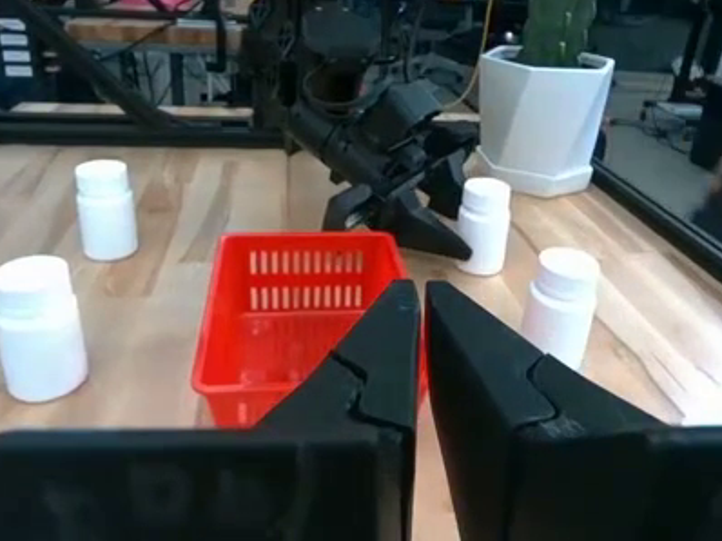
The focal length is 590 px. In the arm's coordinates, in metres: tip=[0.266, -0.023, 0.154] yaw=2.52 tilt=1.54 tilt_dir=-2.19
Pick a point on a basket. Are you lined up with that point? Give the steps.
Basket: at (300, 314)
Where the gripper would land if lowered straight down: below the picture
Gap right in the picture ≈ -0.060 m
Gap up in the picture ≈ 0.250 m
Picture right, in the arm's axes = (cos(yaw), sin(yaw)) = (cos(2.52), sin(2.52)) = (-0.813, 0.582)
Picture up, in the arm's axes = (-sin(yaw), cos(yaw)) = (-0.582, -0.813)
Move = gap right × picture right + gap up × picture up = -0.060 × (-0.813, 0.582) + 0.250 × (-0.582, -0.813) = (-0.097, -0.238) m
Target = tip + move = (0.266, -0.023) + (-0.097, -0.238) = (0.169, -0.261) m
Length of the move = √((-0.097)² + (-0.238)²) = 0.257 m
Lined up (within 0.02 m)? 0.257 ≥ 0.02, so no
